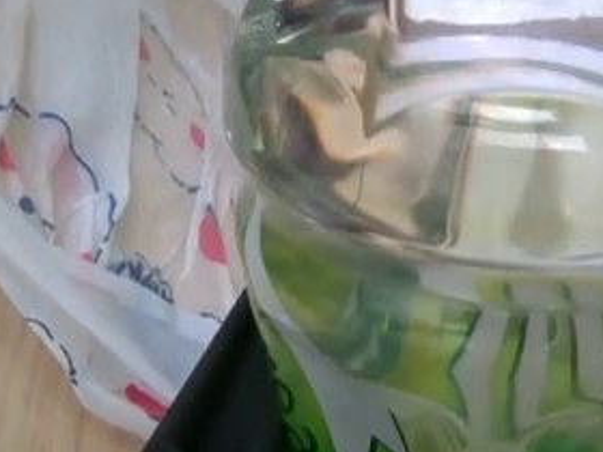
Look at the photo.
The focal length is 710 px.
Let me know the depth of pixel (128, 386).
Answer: Its depth is about 243 millimeters.
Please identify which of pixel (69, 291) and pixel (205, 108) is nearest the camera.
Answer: The nearer one is pixel (69, 291).
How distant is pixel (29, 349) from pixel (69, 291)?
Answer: Close to 21 millimeters.
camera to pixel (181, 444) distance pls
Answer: Pixel (181, 444) sits about 83 millimeters away.
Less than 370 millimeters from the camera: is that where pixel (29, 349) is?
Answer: Yep
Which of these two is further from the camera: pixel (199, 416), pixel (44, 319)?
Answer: Looks like pixel (44, 319).
